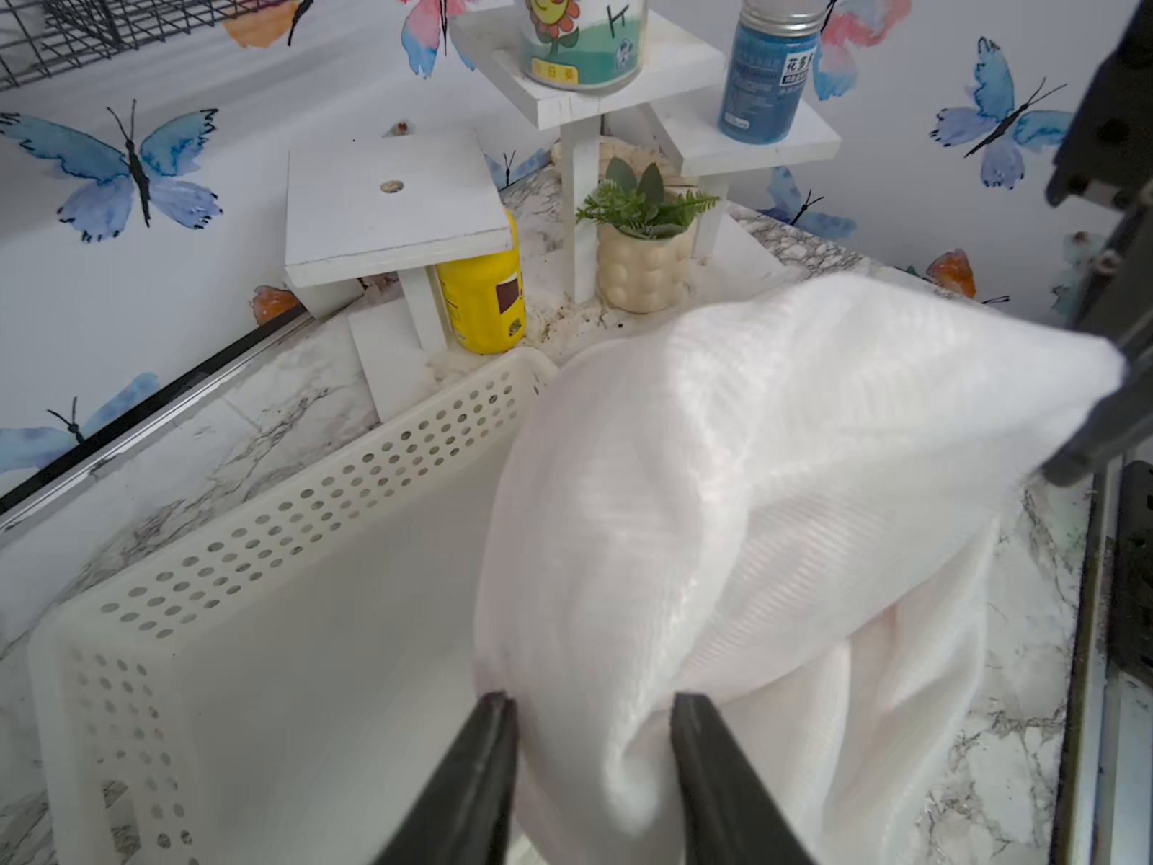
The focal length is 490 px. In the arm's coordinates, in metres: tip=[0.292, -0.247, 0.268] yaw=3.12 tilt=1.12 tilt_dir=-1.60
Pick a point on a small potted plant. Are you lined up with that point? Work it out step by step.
Small potted plant: at (645, 218)
Going straight down, the gripper lands at: (592, 715)
Gap right in the image: about 0.052 m
Gap up in the image: about 0.398 m
Image right, in the arm's axes = (cos(yaw), sin(yaw)) = (cos(3.12), sin(3.12)) = (-1.000, 0.022)
Image up, in the arm's axes = (-sin(yaw), cos(yaw)) = (-0.022, -1.000)
Move = gap right * image right + gap up * image up = 0.052 * (-1.000, 0.022) + 0.398 * (-0.022, -1.000) = (-0.061, -0.397) m
Target = tip + move = (0.292, -0.247) + (-0.061, -0.397) = (0.231, -0.644) m
Distance to move = sqrt((-0.061)^2 + (-0.397)^2) = 0.402 m
Lined up (within 0.02 m)? 0.402 >= 0.02, so no
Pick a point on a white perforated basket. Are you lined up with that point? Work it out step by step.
White perforated basket: at (251, 680)
Going straight down, the gripper lands at: (592, 715)
Gap right in the image: about -0.224 m
Gap up in the image: about 0.061 m
Image right, in the arm's axes = (cos(yaw), sin(yaw)) = (cos(3.12), sin(3.12)) = (-1.000, 0.022)
Image up, in the arm's axes = (-sin(yaw), cos(yaw)) = (-0.022, -1.000)
Move = gap right * image right + gap up * image up = -0.224 * (-1.000, 0.022) + 0.061 * (-0.022, -1.000) = (0.223, -0.066) m
Target = tip + move = (0.292, -0.247) + (0.223, -0.066) = (0.515, -0.313) m
Distance to move = sqrt(0.223^2 + (-0.066)^2) = 0.233 m
Lined up (within 0.02 m)? 0.233 >= 0.02, so no
